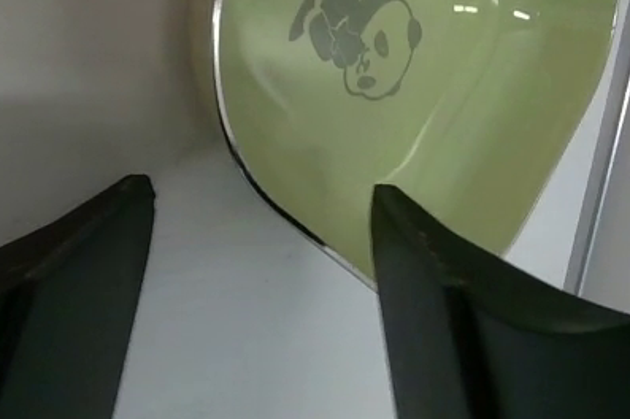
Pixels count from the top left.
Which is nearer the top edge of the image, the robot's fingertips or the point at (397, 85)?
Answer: The point at (397, 85)
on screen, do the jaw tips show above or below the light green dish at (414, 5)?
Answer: Below
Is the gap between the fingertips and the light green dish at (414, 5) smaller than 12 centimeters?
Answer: Yes
